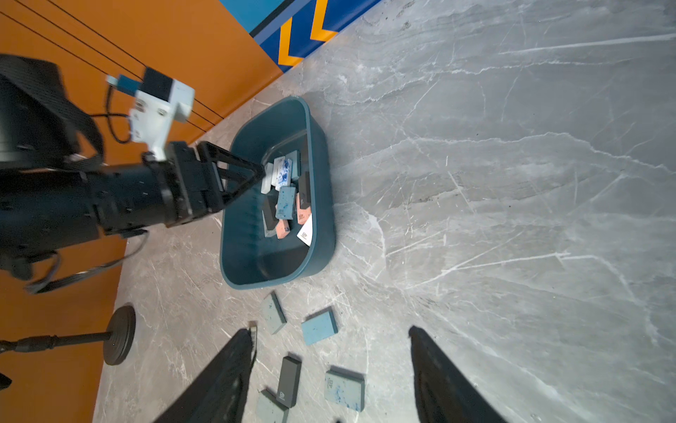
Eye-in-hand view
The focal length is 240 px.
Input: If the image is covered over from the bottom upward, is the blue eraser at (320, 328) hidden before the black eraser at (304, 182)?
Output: yes
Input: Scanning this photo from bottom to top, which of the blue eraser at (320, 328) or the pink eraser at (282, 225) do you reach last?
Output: the pink eraser
